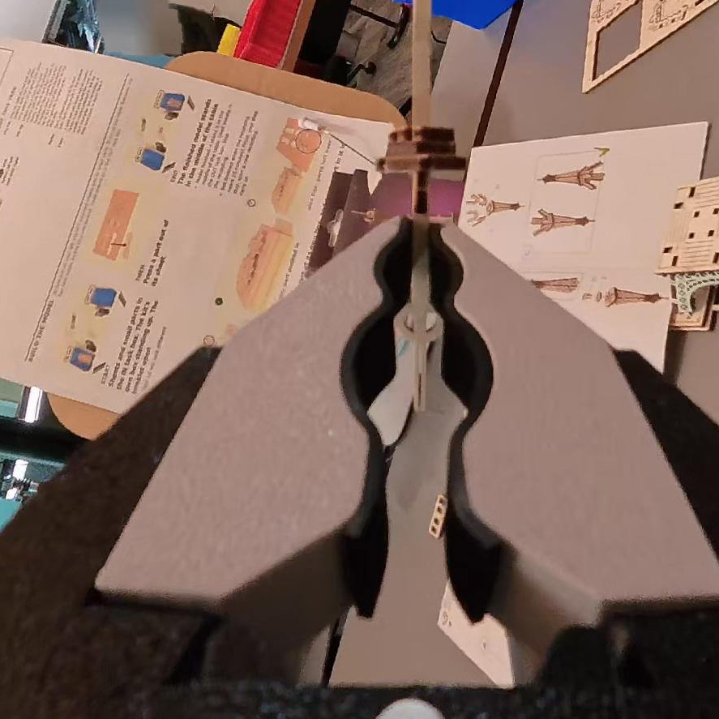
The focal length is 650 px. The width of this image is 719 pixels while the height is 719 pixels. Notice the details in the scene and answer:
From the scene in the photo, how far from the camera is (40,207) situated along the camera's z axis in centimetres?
57.7

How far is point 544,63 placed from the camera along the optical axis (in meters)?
0.528

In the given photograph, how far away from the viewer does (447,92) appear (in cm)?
71.7

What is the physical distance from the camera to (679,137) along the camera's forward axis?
350mm

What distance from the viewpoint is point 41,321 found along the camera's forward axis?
56.9 centimetres

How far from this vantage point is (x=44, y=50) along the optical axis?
1.938 ft

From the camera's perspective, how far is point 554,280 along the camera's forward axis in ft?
1.281
